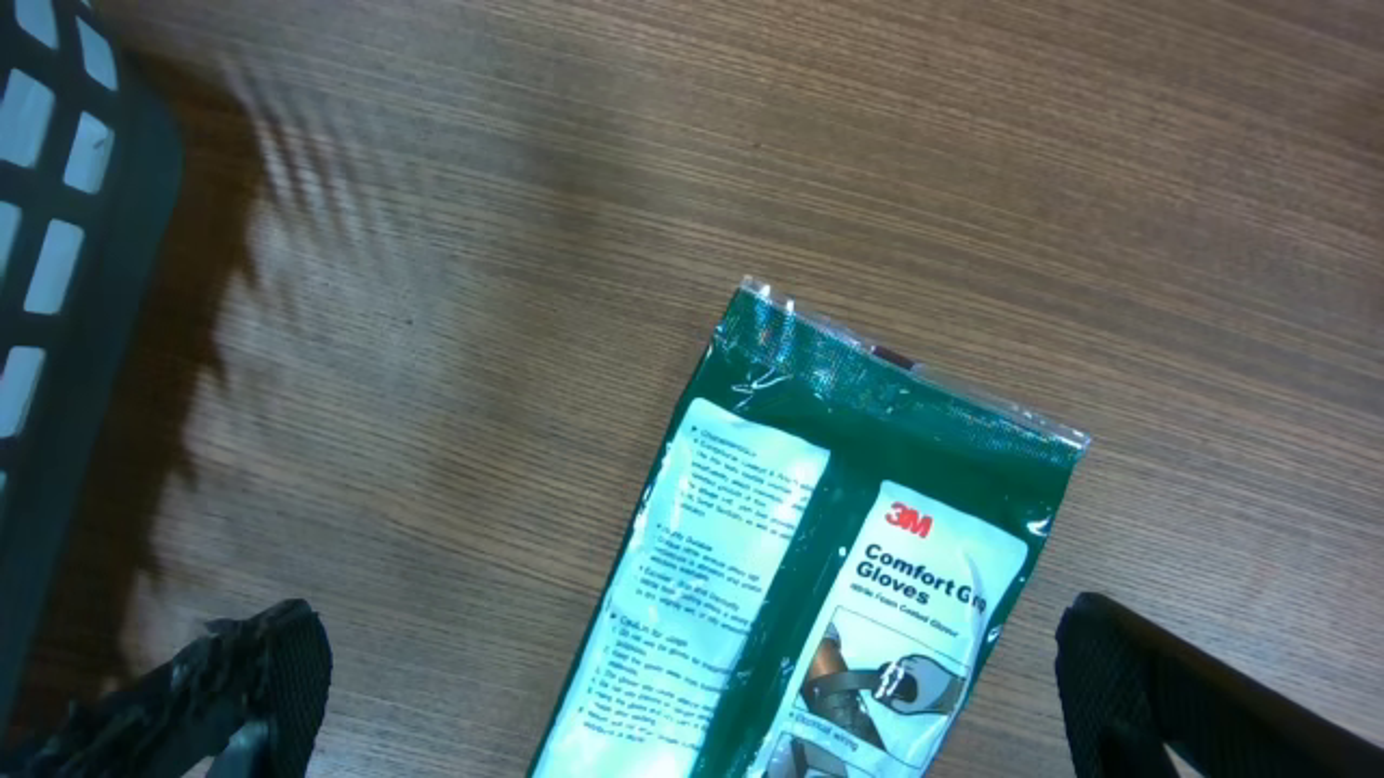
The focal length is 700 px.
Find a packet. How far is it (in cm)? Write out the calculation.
Pixel: (857, 485)
Endpoints: (632, 522), (974, 683)
Span in the image = sqrt((974 - 632)^2 + (683 - 522)^2) = 378 px
Physical span: about 13.2 cm
Distance = focal length * physical span / span in the image = 700 * 13.2 / 378 = 24.4 cm
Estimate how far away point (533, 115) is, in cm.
25.7
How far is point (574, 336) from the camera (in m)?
0.254
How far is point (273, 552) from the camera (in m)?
0.246
